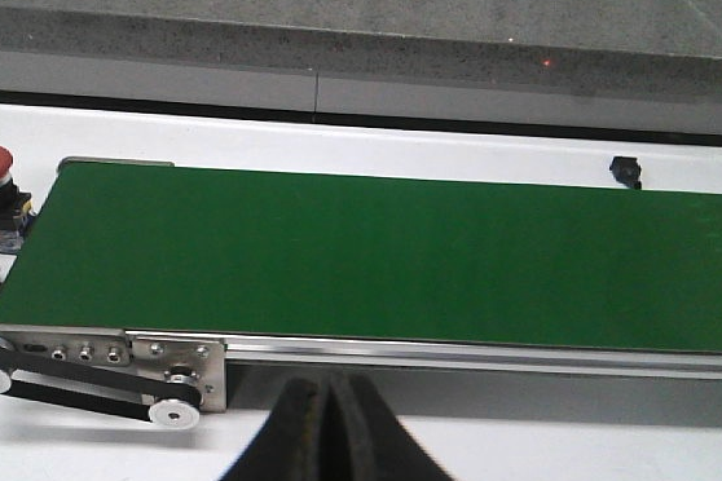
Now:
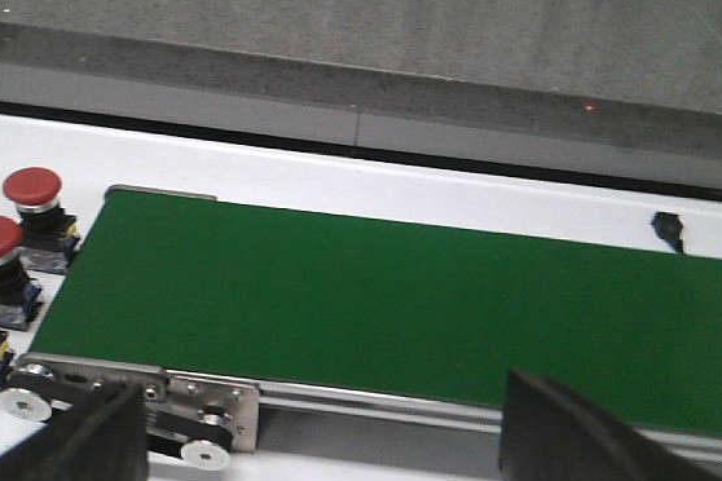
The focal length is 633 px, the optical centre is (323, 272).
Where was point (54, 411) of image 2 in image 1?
[15, 383]
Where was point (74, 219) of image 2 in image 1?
[28, 196]
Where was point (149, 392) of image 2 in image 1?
[112, 355]
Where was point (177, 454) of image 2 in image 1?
[145, 416]
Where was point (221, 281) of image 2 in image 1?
[182, 243]
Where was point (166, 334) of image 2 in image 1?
[127, 297]
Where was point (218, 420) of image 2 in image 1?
[184, 380]
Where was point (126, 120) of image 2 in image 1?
[80, 99]
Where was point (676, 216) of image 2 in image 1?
[633, 160]
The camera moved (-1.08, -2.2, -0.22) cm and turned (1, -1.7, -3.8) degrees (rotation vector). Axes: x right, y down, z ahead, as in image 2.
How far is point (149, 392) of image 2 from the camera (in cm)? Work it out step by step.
Match in image 1: (112, 355)
Lens distortion: small
Without the rotation = (112, 355) rotated by (-1, 1.7, 3.8) degrees = (127, 352)
Disparity in y = 352 - 392 = -40 px
Pixels from centre = 352 - 272 = 80 px
Depth = (focal length * move down - pixels from centre * move ahead) / disparity = (633 * (-2.2) - 80 * (-0.22)) / (-40) = (-1392.6 - (-17.6)) / (-40) = -1375 / (-40) = 34.4 cm
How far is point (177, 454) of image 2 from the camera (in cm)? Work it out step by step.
Match in image 1: (145, 416)
Lens distortion: small
Without the rotation = (145, 416) rotated by (-1, 1.7, 3.8) degrees = (155, 415)
Disparity in y = 415 - 454 = -39 px
Pixels from centre = 415 - 272 = 143 px
Depth = (focal length * move down - pixels from centre * move ahead) / disparity = (633 * (-2.2) - 143 * (-0.22)) / (-39) = (-1392.6 - (-31.46)) / (-39) = -1361.14 / (-39) = 34.9 cm
